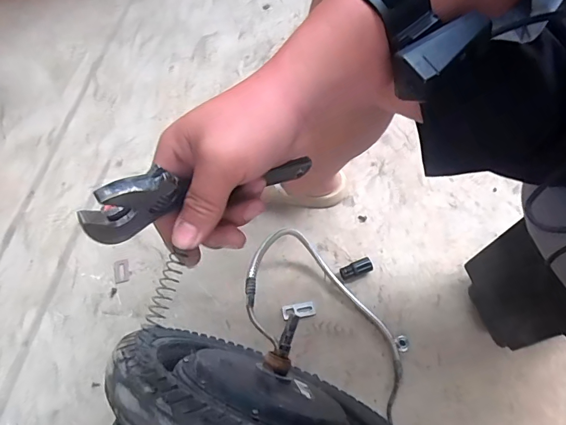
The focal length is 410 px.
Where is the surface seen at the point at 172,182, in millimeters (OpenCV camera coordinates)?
(-64, -18, 238)

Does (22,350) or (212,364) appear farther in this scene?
(22,350)

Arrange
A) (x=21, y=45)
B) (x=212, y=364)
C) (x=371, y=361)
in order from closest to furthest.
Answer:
(x=212, y=364) → (x=371, y=361) → (x=21, y=45)

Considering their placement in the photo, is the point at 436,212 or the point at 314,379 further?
the point at 436,212

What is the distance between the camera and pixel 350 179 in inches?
34.54

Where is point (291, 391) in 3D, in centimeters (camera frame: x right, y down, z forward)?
(1.0, 21.5, 49.6)

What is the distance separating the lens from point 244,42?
41.14 inches

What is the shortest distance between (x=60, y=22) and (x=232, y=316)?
0.830m

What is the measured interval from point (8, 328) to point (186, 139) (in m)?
0.712

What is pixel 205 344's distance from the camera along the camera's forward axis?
63.7 cm

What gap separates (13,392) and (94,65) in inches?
28.02

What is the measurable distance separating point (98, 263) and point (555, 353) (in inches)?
33.05

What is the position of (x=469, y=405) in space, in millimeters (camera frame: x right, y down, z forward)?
(313, 324, 692)

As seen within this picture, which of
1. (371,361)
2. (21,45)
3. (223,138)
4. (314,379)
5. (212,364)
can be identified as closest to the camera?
(223,138)

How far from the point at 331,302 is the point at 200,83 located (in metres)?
0.561

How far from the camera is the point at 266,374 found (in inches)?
20.02

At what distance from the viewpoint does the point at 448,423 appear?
67.8 cm

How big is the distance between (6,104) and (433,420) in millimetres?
1082

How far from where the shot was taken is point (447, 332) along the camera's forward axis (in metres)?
0.742

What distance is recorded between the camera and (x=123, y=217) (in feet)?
0.781

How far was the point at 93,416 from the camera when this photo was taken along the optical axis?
0.689 metres

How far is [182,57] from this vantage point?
1015mm

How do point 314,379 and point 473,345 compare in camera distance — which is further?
point 473,345
